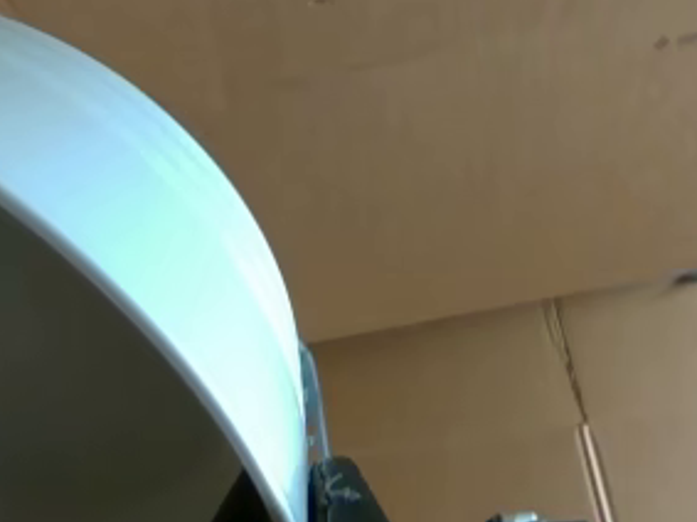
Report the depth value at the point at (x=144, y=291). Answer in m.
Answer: 0.067 metres
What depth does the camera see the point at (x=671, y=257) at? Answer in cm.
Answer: 114.7 centimetres
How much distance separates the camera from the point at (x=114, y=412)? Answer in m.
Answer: 0.136 metres
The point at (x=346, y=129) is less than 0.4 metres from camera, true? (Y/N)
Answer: N
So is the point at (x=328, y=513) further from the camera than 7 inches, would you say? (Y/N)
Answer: N
